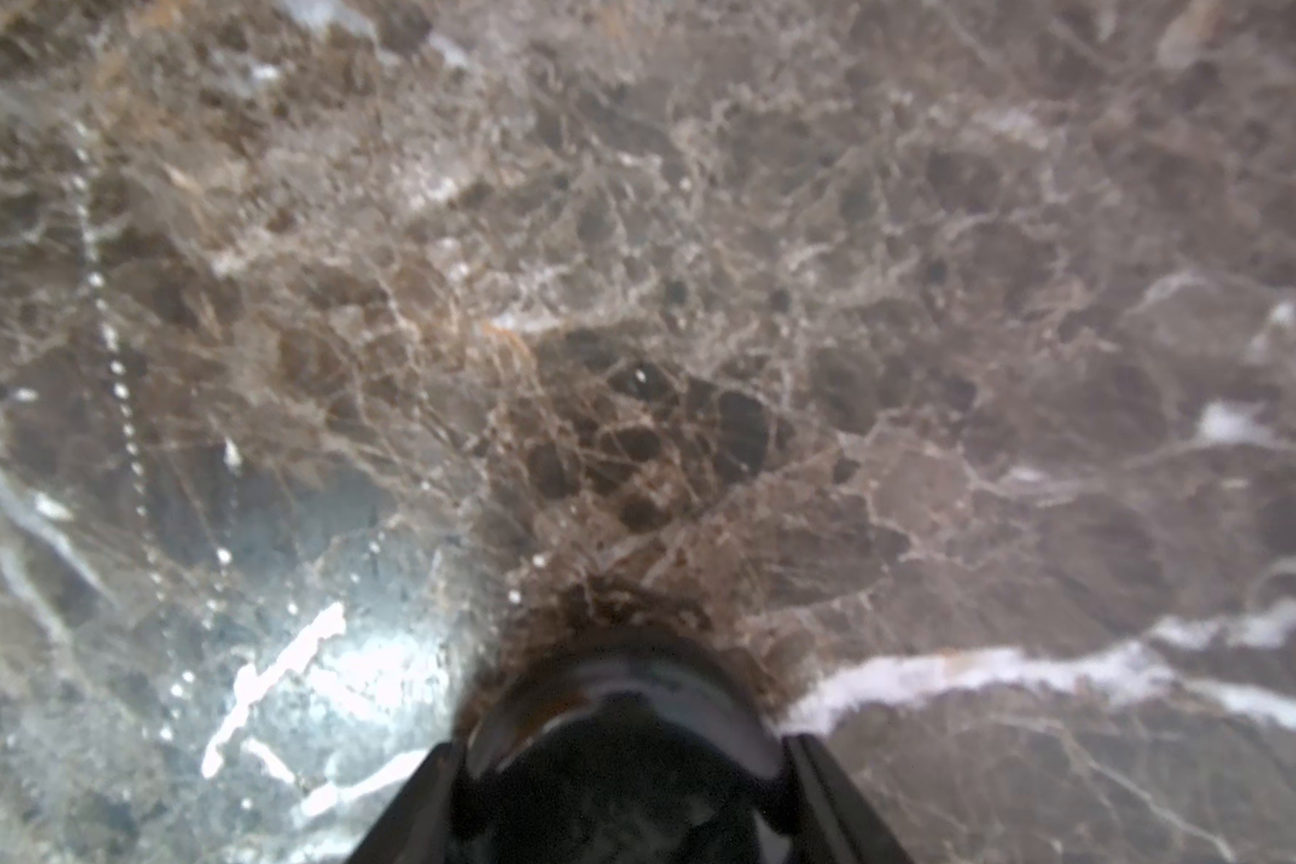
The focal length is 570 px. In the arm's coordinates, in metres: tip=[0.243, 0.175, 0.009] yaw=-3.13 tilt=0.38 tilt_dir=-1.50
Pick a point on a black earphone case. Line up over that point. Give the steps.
Black earphone case: pixel (624, 783)
Where the gripper would land: (620, 774)
Offset right in the image ≈ 0.000 m
Offset up in the image ≈ 0.009 m
Image right, in the arm's axes = (cos(yaw), sin(yaw)) = (cos(-3.13), sin(-3.13)) = (-1.000, -0.012)
Image up, in the arm's axes = (-sin(yaw), cos(yaw)) = (0.012, -1.000)
Move = offset right * image right + offset up * image up = 0.000 * (-1.000, -0.012) + 0.009 * (0.012, -1.000) = (0.000, -0.009) m
Goal = tip + move = (0.243, 0.175) + (0.000, -0.009) = (0.243, 0.166) m
Distance to move = sqrt(0.000^2 + (-0.009)^2) = 0.009 m
Lined up to begin with (within 0.02 m)? 0.009 < 0.02, so yes
